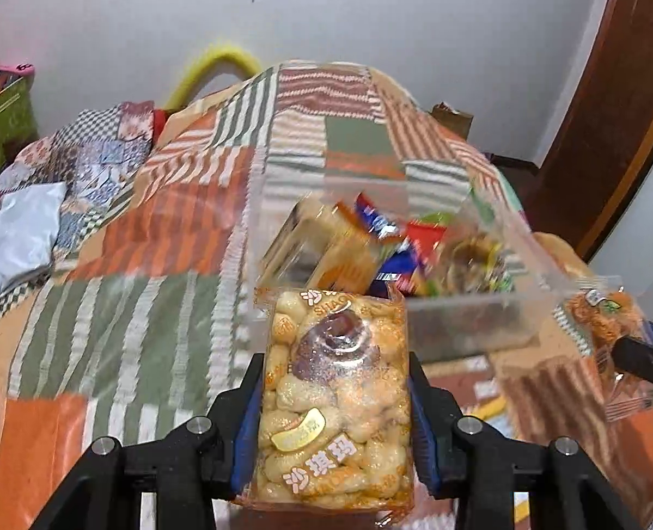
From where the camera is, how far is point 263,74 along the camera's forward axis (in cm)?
62.3

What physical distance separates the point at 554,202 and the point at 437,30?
1405mm

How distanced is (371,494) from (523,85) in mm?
2285

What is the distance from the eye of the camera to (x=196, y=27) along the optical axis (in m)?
1.094

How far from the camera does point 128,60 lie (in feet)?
3.579

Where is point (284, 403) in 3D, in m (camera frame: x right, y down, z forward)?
(-0.012, 0.039, 0.088)

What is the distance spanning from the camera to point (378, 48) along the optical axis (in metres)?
1.357

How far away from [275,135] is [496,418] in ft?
1.496

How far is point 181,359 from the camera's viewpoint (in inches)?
8.76

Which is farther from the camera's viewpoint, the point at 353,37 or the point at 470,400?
the point at 353,37

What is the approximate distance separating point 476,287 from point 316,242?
0.116m

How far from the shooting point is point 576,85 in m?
1.535

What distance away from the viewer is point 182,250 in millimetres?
300

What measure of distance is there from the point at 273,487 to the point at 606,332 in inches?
7.60

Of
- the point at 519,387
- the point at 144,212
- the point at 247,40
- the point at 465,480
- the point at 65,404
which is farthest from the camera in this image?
the point at 247,40

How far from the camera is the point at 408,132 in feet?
1.807

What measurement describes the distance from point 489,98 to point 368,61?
2.674 ft

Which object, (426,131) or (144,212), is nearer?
(144,212)

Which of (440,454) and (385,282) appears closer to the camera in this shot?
(440,454)

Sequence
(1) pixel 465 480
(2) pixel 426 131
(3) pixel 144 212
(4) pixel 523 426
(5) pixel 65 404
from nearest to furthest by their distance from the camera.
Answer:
(1) pixel 465 480, (5) pixel 65 404, (4) pixel 523 426, (3) pixel 144 212, (2) pixel 426 131

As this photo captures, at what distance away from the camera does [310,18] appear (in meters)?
1.191

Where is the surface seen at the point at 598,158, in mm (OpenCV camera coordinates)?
(1675, -688, 1488)

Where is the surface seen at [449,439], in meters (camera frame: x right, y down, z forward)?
(0.030, 0.043, 0.070)
